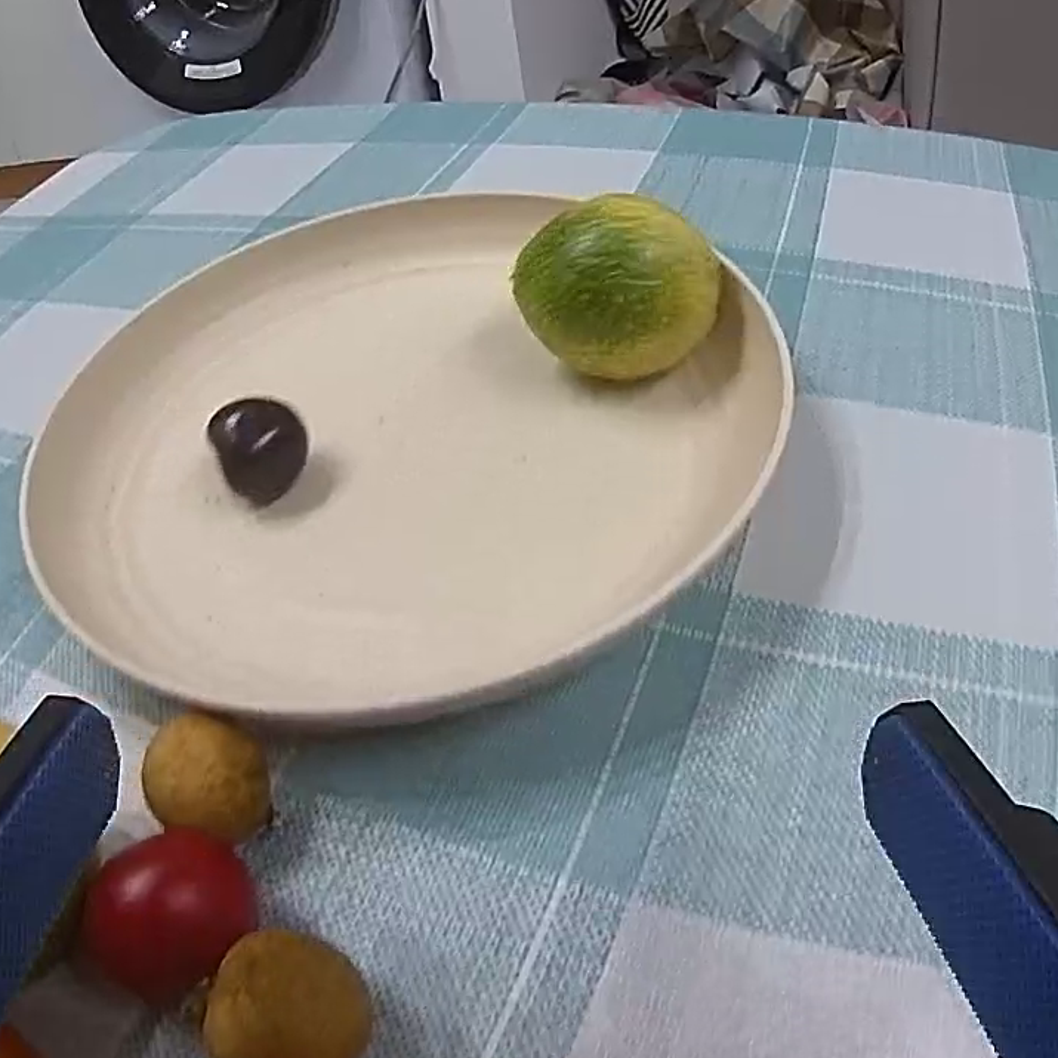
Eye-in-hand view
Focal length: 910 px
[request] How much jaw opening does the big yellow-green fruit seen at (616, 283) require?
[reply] 4.8 centimeters
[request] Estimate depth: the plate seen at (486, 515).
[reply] 21.4 centimeters
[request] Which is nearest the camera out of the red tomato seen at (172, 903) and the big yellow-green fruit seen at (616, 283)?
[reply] the red tomato
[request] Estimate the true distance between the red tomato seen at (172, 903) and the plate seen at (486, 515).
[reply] 11.7 centimeters
